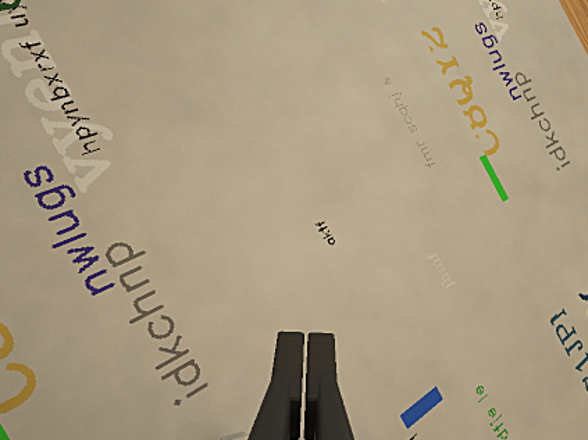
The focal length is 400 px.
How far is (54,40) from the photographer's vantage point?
8.72 inches

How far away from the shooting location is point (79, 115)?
21.4 cm

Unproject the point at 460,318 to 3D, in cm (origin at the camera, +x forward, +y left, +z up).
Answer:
(24.3, -10.9, -6.4)

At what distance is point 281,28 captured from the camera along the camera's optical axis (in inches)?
10.38

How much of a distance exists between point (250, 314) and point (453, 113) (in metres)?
0.203

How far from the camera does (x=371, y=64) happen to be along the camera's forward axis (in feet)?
0.910

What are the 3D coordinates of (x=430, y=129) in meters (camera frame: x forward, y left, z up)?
(0.277, -0.095, 0.061)

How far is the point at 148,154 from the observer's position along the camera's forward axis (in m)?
0.218

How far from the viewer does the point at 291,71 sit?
0.257m

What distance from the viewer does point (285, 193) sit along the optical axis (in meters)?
0.233

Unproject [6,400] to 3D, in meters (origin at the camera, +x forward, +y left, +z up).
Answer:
(0.170, 0.122, -0.078)

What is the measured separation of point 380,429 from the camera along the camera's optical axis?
0.682 ft

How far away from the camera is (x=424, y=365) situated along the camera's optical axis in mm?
226
